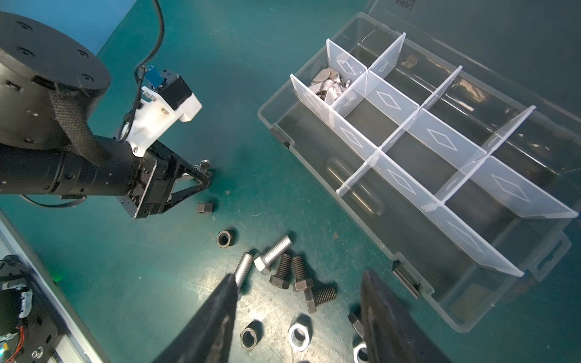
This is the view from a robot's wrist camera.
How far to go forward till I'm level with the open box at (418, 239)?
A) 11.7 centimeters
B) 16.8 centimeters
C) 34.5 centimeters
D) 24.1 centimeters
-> A)
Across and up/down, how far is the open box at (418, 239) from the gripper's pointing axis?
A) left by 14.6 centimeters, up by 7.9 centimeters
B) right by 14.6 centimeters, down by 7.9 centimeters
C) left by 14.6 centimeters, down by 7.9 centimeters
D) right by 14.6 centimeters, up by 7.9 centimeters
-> B)
